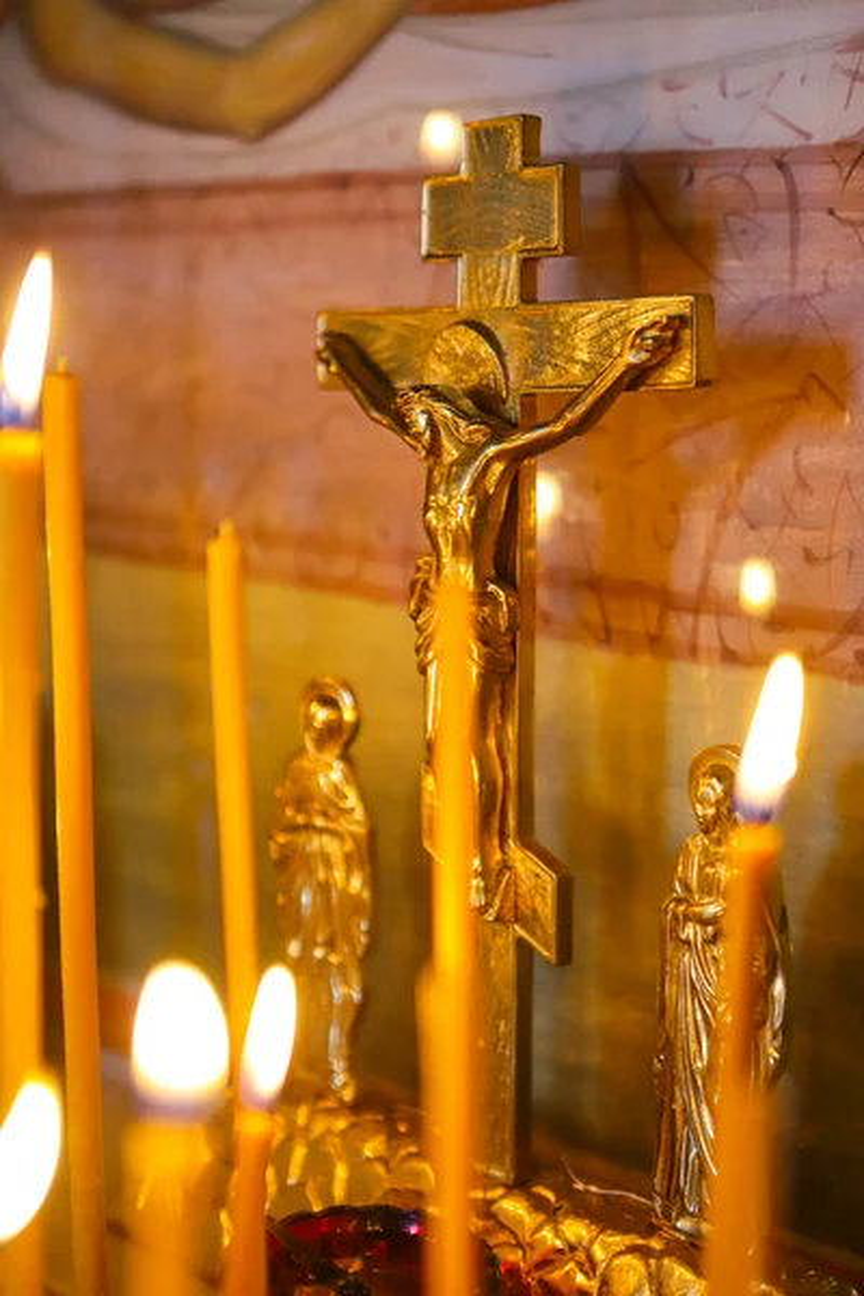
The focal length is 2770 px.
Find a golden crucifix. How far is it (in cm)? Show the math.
Position in the image: (493, 523)
Edge pixels: (502, 1171), (510, 117)
Size in pixels = sqrt((510 - 502)^2 + (1171 - 117)^2) = 1054 px
Physical size ≈ 24.2 cm
Distance from the camera = focal length * physical size / size in pixels = 2770 * 24.2 / 1054 = 63.6 cm
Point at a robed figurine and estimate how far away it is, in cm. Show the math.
Position in the image: (707, 999)
Edge pixels: (690, 1236), (729, 748)
Size in pixels = sqrt((729 - 690)^2 + (1236 - 748)^2) = 490 px
Physical size ≈ 10.8 cm
Distance from the camera = focal length * physical size / size in pixels = 2770 * 10.8 / 490 = 61.1 cm
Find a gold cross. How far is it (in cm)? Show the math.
Position in the image: (536, 359)
Edge pixels: (510, 1171), (519, 117)
Size in pixels = sqrt((519 - 510)^2 + (1171 - 117)^2) = 1054 px
Physical size ≈ 24.2 cm
Distance from the camera = focal length * physical size / size in pixels = 2770 * 24.2 / 1054 = 63.6 cm
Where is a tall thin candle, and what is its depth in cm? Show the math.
Position in the image: (234, 778)
Edge pixels: (225, 523), (234, 1072)
Size in pixels = sqrt((234 - 225)^2 + (1072 - 523)^2) = 549 px
Physical size ≈ 10.6 cm
Distance from the camera = focal length * physical size / size in pixels = 2770 * 10.6 / 549 = 53.5 cm
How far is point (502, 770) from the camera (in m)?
0.64
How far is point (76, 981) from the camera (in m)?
0.47
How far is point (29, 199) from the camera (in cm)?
81.9
